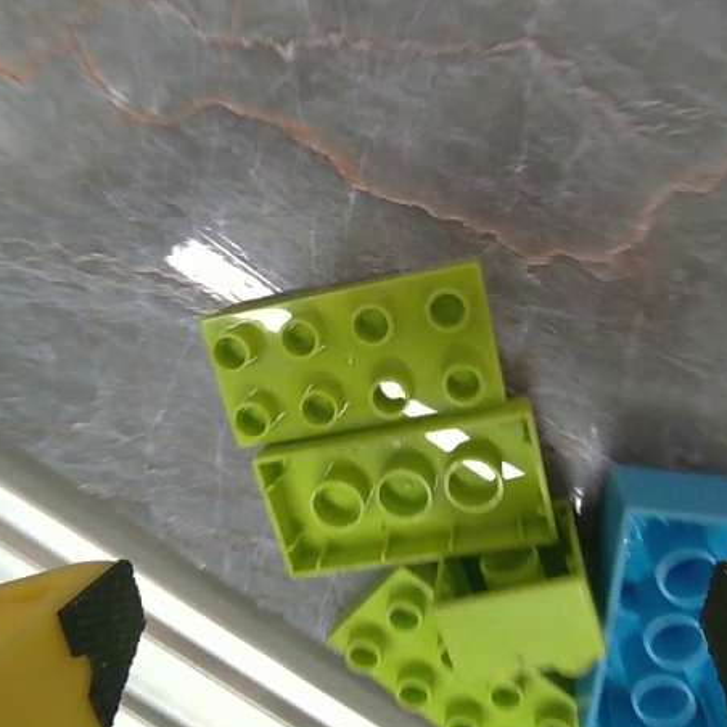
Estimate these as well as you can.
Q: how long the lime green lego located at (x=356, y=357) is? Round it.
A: roughly 0.06 meters
